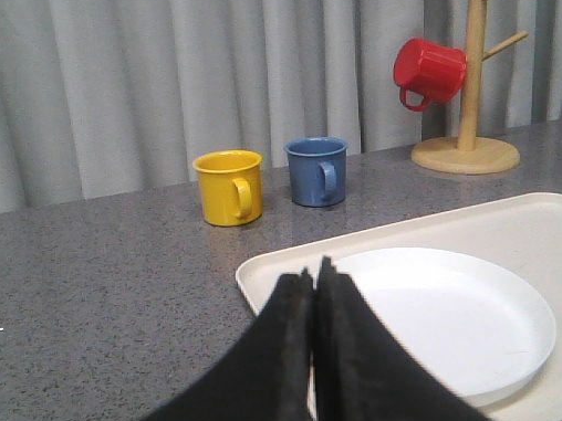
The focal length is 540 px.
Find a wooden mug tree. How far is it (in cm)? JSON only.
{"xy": [469, 155], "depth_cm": 77.1}
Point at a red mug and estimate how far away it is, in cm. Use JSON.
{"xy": [430, 70], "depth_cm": 69.0}
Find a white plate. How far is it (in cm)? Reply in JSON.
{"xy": [477, 326], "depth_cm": 40.1}
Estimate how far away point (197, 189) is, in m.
0.732
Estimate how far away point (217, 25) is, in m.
0.715
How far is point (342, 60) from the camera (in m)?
0.781
